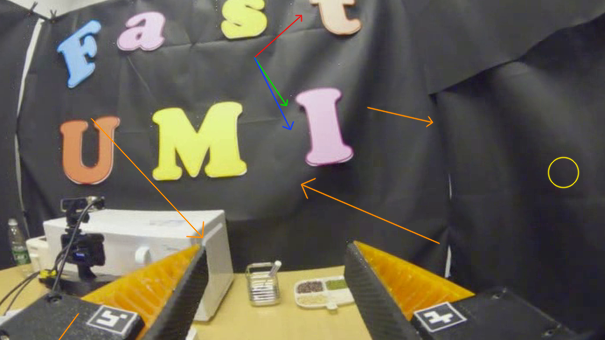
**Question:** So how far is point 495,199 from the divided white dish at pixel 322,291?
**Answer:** 0.541 m

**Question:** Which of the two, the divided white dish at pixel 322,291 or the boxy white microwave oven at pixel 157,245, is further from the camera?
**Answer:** the divided white dish

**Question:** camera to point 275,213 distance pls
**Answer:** 0.949 m

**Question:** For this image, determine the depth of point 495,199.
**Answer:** 0.656 m

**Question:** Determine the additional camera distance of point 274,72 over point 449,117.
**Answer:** 0.131 m

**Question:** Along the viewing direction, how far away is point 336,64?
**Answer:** 0.973 m

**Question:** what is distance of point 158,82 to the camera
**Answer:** 0.948 m

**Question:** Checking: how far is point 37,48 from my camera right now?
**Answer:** 0.835 m

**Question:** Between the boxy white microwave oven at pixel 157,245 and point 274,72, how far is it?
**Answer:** 0.784 m

